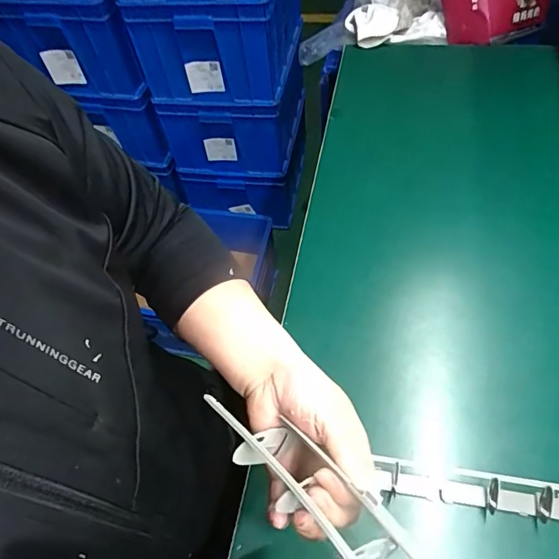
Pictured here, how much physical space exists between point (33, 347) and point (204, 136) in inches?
53.09

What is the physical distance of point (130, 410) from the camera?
0.256 metres

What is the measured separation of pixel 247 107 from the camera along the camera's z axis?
133.9 cm

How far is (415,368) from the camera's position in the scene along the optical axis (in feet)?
1.777

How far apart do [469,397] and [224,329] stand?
1.070 ft

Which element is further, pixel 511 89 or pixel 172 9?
pixel 172 9

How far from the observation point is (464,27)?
952mm

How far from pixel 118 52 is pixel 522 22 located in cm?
104.6

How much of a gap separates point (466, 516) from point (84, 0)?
55.98 inches

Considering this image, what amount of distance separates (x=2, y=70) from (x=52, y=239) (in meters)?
0.087

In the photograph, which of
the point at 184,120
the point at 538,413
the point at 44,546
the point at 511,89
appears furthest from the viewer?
the point at 184,120

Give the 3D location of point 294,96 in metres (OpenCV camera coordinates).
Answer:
(0.059, -0.727, 1.752)

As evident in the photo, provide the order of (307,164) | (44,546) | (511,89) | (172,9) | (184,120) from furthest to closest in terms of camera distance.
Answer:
(307,164)
(184,120)
(172,9)
(511,89)
(44,546)

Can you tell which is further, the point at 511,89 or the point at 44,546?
the point at 511,89

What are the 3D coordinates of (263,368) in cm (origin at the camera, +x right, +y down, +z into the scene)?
(-1.1, 6.4, 31.8)

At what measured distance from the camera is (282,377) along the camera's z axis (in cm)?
30.9

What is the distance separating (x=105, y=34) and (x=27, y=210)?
1264 mm

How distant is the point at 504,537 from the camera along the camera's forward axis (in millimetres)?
430

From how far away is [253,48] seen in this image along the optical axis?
1.199 meters

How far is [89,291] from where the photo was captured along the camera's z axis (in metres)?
0.248

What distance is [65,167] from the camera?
24.0 centimetres

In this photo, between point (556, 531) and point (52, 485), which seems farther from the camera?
point (556, 531)

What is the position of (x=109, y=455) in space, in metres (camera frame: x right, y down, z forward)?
(-0.092, 0.096, 0.239)
